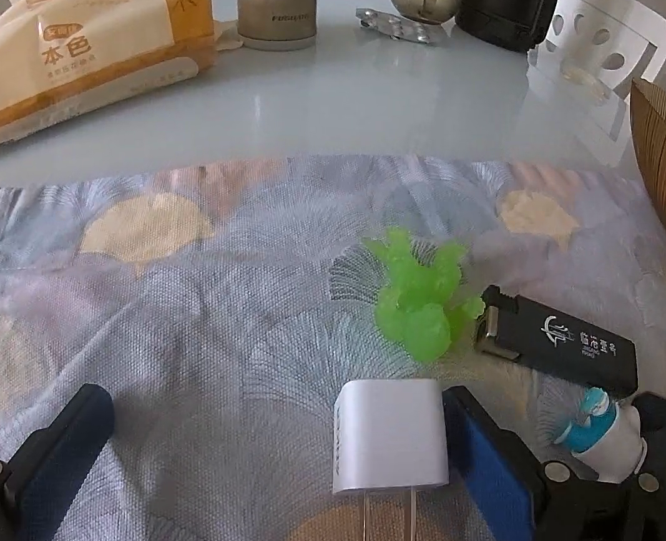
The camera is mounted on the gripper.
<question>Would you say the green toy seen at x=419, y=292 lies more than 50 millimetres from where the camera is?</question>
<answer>yes</answer>
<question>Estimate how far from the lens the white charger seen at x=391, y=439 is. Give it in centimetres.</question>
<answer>It's 8.8 centimetres away.</answer>
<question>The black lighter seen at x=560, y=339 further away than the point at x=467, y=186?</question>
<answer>no</answer>
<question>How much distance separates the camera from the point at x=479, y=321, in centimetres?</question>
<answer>13.3 centimetres, roughly.</answer>
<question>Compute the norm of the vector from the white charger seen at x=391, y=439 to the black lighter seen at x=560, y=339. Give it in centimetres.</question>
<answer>About 8.2 centimetres apart.</answer>
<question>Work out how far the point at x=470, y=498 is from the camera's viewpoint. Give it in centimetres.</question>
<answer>It's roughly 9.9 centimetres from the lens.</answer>
